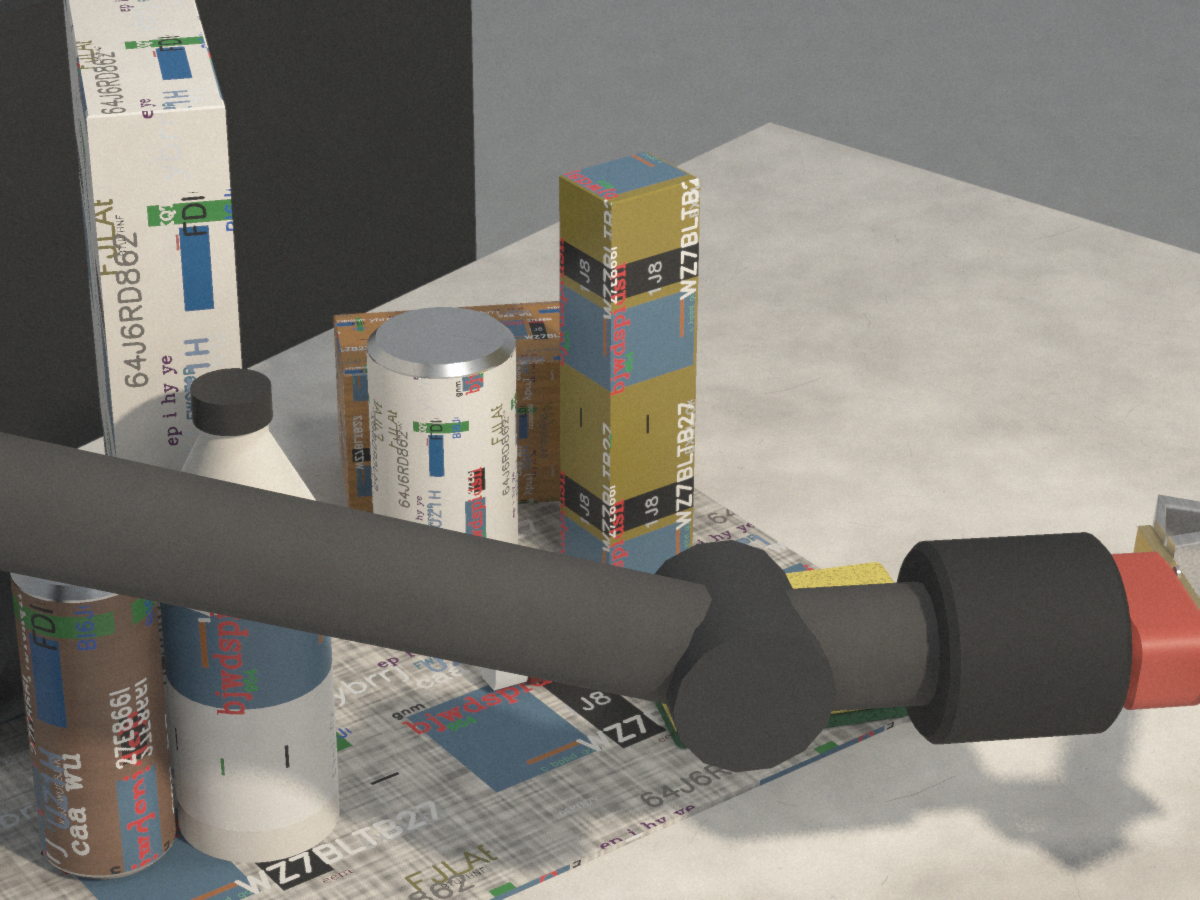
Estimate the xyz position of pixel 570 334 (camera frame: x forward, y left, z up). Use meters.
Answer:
(1.258, 0.013, 0.051)

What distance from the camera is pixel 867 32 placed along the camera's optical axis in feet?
12.24

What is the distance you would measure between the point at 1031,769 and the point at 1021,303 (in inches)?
17.84

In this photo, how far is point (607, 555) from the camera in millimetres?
1285

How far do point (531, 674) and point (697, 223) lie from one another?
1.028ft

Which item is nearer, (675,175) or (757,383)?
(675,175)

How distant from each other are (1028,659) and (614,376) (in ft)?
0.99

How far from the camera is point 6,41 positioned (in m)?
1.65

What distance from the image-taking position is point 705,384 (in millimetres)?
1485

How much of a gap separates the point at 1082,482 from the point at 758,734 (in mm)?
444

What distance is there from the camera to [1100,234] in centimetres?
165.6

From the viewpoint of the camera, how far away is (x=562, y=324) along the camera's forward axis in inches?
49.65

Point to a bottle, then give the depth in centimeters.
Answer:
(248, 672), 107.2 centimeters

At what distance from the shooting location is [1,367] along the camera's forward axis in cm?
172.9

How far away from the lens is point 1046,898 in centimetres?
110.1

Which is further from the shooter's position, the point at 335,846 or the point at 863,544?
the point at 863,544

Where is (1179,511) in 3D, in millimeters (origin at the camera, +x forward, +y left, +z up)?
(1099, -225, -24)

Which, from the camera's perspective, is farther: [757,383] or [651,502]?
[757,383]
